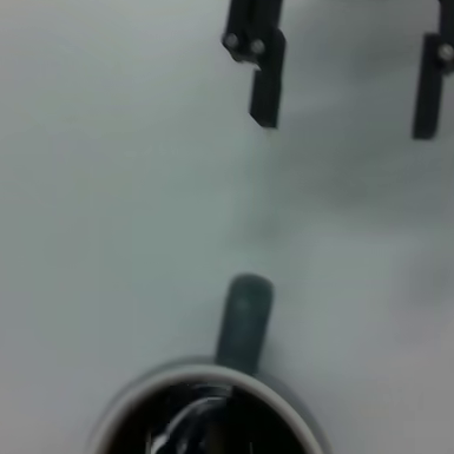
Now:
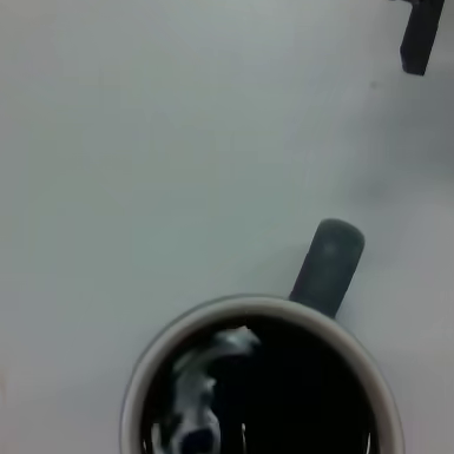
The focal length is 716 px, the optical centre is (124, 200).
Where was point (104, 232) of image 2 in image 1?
[46, 309]
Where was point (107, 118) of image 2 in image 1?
[36, 198]
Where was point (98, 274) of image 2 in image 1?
[45, 351]
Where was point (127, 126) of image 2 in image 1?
[56, 204]
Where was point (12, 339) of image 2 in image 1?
out of view
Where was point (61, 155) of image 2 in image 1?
out of view
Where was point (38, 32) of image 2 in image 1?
out of view
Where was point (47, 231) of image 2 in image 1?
out of view
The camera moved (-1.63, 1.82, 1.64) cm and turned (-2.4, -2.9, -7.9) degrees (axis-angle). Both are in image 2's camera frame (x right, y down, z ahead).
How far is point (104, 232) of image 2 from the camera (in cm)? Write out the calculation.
Match in image 1: (46, 309)
Lens distortion: small
With the camera's turn undone = (46, 309) rotated by (2.4, 2.9, 7.9) degrees = (71, 269)
Disparity in y = 269 - 232 = 37 px
Pixels from centre = 269 - 200 = 69 px
Depth = (focal length * move down - pixels from centre * move ahead) / disparity = (716 * 1.82 - 69 * 1.64) / 37 = (1303.12 - 113.16) / 37 = 1189.96 / 37 = 32.2 cm
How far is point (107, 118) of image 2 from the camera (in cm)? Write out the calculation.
Match in image 1: (36, 198)
Lens distortion: small
With the camera's turn undone = (36, 198) rotated by (2.4, 2.9, 7.9) degrees = (76, 159)
Disparity in y = 159 - 118 = 41 px
Pixels from centre = 159 - 200 = -41 px
Depth = (focal length * move down - pixels from centre * move ahead) / disparity = (716 * 1.82 - (-41) * 1.64) / 41 = (1303.12 - (-67.24)) / 41 = 1370.36 / 41 = 33.4 cm
